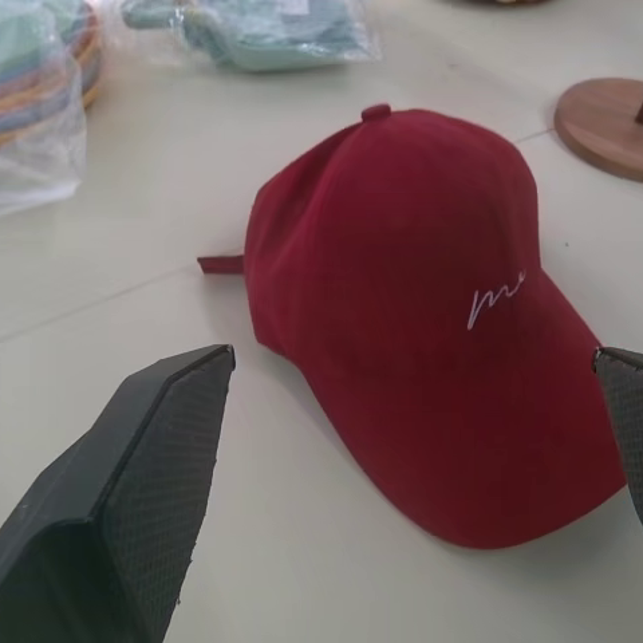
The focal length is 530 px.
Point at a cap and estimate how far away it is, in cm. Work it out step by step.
Location: (426, 315)
Edges: (343, 129), (509, 546)
Size in pixels = √((509 − 343)² + (546 − 129)²) = 449 px
Actual size ≈ 19.4 cm
Distance from the camera = focal length × actual size / size in pixels = 530 × 19.4 / 449 = 22.9 cm
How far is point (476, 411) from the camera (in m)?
0.23
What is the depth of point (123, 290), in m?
0.31
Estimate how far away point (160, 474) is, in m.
0.07
